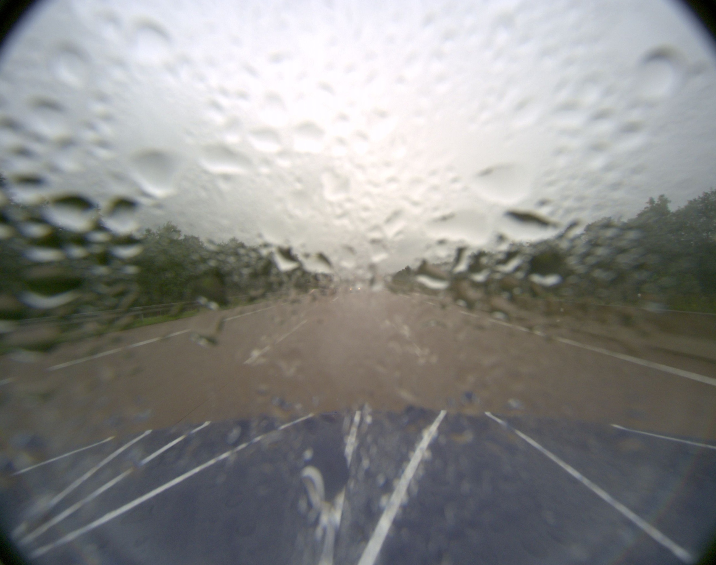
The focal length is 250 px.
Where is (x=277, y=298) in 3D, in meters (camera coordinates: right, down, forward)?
(-9.68, 1.54, 29.84)

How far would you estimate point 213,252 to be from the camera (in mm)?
52503

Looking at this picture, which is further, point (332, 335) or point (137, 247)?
point (137, 247)

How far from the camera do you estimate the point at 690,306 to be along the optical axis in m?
5.06

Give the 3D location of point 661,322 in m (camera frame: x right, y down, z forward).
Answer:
(6.10, 0.75, 5.07)

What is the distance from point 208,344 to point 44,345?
5218 millimetres

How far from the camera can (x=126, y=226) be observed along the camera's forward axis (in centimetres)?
3543

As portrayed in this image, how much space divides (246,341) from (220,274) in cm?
4212

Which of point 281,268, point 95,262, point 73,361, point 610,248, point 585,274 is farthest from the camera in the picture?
point 281,268

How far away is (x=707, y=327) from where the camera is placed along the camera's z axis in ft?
14.5

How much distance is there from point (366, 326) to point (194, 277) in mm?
35520

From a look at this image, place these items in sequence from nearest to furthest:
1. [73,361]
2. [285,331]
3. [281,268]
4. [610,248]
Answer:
[73,361]
[285,331]
[610,248]
[281,268]

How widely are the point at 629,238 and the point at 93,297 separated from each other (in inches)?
3368

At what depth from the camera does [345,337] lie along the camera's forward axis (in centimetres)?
750

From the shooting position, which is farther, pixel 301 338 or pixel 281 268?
pixel 281 268

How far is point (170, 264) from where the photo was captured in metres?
32.6

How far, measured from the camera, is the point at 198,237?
155 feet

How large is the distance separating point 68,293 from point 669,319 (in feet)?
124

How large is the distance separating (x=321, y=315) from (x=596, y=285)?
66.4 metres

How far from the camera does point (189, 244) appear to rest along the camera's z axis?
45.8 m

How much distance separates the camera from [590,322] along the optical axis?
6.62 meters

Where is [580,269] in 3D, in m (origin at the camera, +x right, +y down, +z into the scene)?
(51.84, -3.78, 58.98)

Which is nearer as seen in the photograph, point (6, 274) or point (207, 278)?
point (6, 274)
